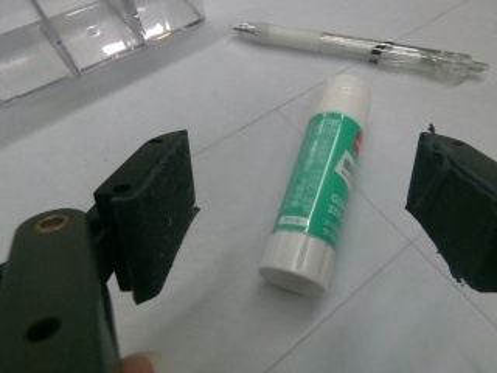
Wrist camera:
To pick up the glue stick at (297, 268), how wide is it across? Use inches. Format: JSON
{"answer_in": 0.9}

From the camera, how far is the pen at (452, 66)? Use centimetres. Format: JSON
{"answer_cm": 19.4}

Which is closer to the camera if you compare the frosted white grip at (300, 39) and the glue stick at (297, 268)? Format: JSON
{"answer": "glue stick"}

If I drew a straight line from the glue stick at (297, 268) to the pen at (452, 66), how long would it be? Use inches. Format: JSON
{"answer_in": 6.2}

